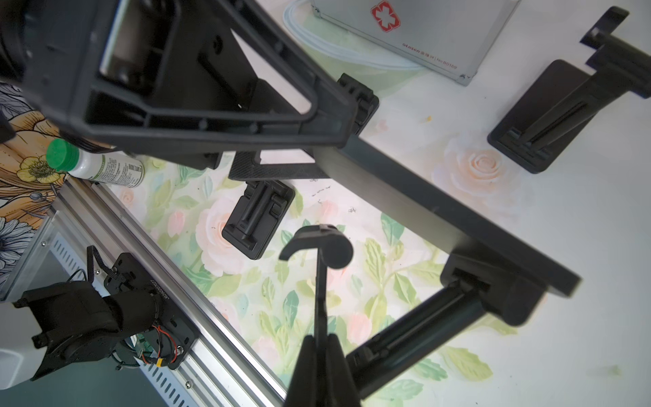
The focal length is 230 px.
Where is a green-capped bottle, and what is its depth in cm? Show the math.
Pixel: (102, 165)
Endpoints: (91, 180), (97, 153)
Size in the image = √((97 - 91)² + (180 - 153)²) = 28 px
Physical size ≈ 3.9 cm
Depth = focal length · physical size / size in the image = 230 · 3.9 / 28 = 32.0 cm
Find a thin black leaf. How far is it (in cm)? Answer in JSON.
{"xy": [322, 247], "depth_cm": 9.0}
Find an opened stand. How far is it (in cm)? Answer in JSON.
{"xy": [549, 116], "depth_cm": 22.3}
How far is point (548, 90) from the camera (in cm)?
27.0
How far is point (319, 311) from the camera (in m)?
0.093
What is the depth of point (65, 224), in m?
0.438
